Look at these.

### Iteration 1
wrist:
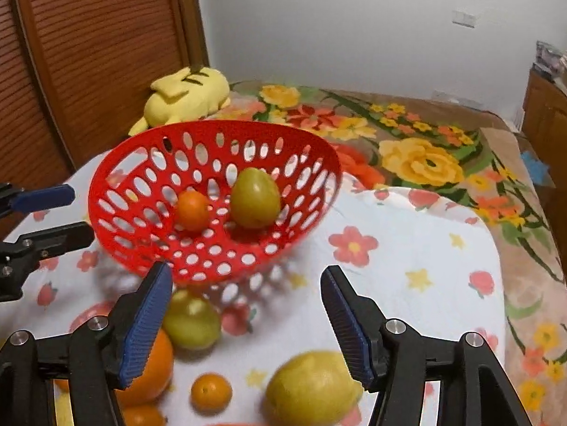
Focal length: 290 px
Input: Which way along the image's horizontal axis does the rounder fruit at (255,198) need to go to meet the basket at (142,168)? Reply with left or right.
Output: left
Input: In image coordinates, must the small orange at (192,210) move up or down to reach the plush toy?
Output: up
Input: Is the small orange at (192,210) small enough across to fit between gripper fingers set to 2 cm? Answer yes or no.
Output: no

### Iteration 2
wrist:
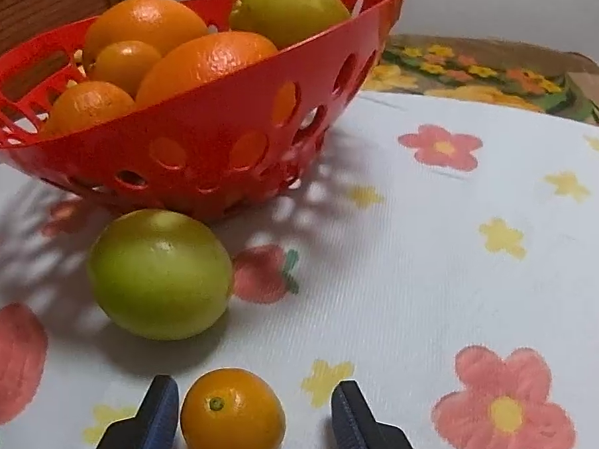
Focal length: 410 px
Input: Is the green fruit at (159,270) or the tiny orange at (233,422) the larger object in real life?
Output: the green fruit
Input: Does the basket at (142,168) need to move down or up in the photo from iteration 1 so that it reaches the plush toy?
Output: up
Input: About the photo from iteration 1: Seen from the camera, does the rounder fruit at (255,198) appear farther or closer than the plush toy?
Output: closer
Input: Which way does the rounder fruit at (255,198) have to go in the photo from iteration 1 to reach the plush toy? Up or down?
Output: up
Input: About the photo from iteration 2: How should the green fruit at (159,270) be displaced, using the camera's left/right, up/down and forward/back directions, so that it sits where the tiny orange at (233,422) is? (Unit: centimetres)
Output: 2.5 cm to the right, 4.1 cm down, 2.8 cm back
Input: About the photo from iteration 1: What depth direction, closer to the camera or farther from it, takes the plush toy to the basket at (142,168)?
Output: closer
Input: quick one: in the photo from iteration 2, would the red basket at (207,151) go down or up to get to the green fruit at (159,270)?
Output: down
